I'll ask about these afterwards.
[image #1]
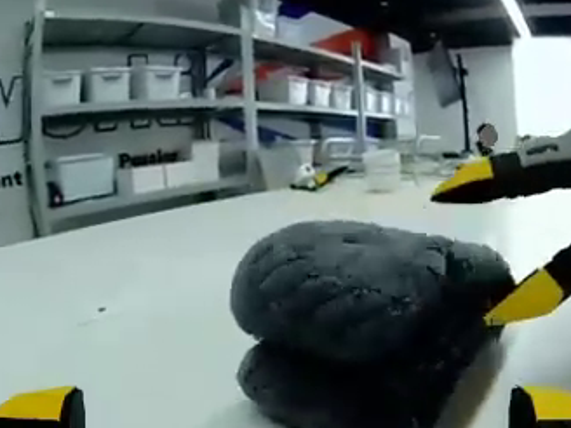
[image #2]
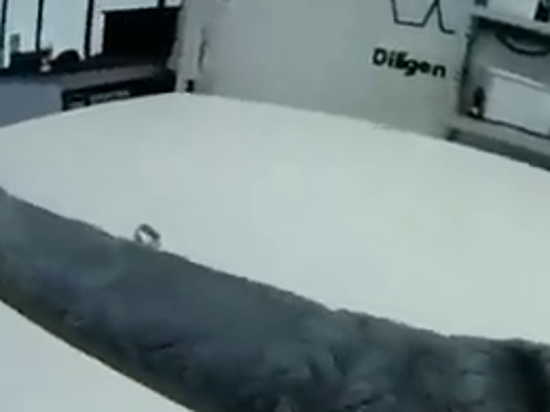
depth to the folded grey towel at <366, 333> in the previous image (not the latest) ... 15 cm
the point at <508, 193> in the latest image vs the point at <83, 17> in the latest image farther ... The point at <83, 17> in the latest image
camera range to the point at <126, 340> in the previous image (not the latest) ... 30 cm
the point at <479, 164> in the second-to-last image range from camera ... 23 cm
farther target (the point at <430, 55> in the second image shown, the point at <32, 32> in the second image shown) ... The point at <32, 32> in the second image shown
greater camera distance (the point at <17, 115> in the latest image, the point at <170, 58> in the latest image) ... The point at <170, 58> in the latest image
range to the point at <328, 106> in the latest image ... 281 cm
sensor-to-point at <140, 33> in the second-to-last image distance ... 222 cm
